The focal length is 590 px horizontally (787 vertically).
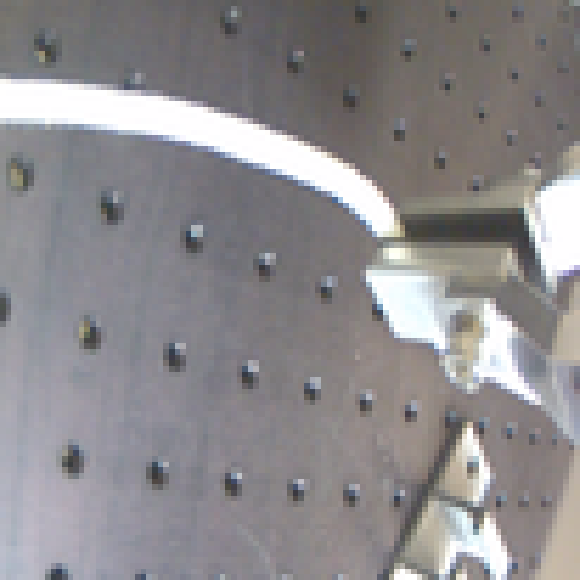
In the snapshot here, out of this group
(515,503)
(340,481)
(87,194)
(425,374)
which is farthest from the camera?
(515,503)

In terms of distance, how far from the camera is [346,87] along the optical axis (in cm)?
18.7

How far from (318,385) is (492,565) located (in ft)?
0.311

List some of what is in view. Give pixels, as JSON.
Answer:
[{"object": "cable", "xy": [199, 132]}]

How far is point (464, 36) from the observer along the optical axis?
22.8 centimetres

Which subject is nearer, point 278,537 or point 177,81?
point 177,81

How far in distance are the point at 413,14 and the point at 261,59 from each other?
0.242 feet

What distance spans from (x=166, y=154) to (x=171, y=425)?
53 millimetres

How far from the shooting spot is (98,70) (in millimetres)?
137

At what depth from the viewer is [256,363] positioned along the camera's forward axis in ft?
0.550

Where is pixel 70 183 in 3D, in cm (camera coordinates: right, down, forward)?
(-5.2, -1.9, 13.3)

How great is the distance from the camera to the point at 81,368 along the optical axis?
0.446 ft

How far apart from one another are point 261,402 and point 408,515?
7.7cm

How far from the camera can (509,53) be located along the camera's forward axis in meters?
0.250

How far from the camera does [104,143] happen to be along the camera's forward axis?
0.454 ft

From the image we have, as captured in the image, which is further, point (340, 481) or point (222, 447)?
point (340, 481)

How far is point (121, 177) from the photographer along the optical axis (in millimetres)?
141

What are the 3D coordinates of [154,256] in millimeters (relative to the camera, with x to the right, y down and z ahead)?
(-34, -6, 148)
